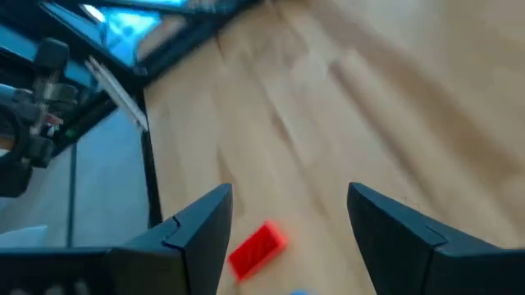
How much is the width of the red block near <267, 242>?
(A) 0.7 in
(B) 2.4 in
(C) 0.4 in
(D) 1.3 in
D
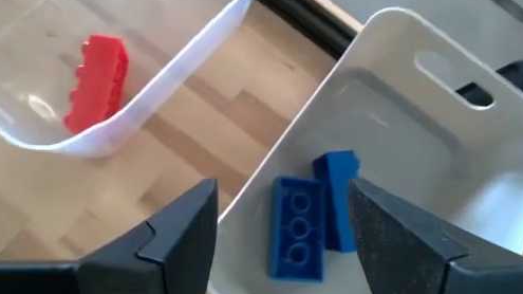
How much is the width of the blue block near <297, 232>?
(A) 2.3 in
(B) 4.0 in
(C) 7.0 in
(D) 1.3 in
D
